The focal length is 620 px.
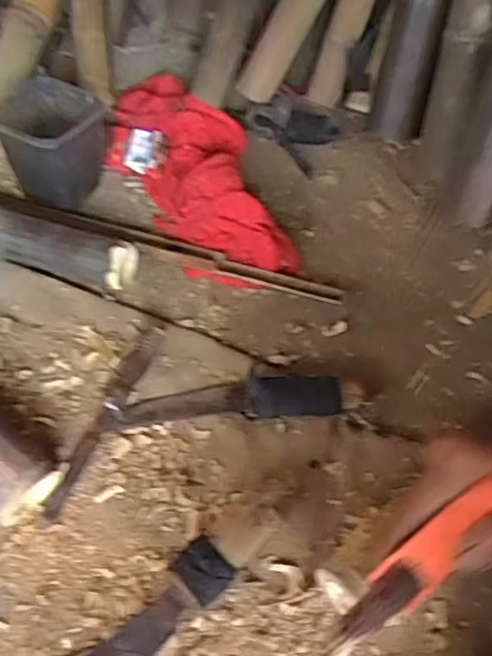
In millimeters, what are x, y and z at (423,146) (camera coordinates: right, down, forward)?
(258, -263, 940)

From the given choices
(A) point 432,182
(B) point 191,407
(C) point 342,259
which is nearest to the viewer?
(B) point 191,407

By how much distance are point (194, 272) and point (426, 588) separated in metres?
0.505

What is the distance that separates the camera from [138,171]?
0.875 meters

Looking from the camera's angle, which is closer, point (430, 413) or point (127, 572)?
point (127, 572)

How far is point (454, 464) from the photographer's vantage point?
14.36 inches

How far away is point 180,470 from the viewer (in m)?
0.628

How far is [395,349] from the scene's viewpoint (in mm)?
750

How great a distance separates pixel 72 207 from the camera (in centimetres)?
82.1

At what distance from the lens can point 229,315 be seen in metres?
0.760

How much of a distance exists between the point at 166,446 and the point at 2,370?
0.674 ft

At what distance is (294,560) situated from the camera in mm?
580

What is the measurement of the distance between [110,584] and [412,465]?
0.328 m

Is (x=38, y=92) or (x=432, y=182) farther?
(x=432, y=182)

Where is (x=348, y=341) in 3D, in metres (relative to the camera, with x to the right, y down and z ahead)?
(0.122, 0.018, 0.750)

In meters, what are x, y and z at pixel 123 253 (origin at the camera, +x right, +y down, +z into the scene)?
(-0.143, -0.085, 0.721)

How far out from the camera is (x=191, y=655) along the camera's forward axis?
0.519 meters

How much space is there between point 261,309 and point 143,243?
0.167m

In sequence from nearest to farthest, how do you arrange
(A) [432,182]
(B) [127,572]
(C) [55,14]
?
(B) [127,572]
(A) [432,182]
(C) [55,14]

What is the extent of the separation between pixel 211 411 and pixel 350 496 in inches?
6.67

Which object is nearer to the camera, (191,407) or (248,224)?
(191,407)

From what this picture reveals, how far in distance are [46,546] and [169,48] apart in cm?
86.8

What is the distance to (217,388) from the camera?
26.81 inches
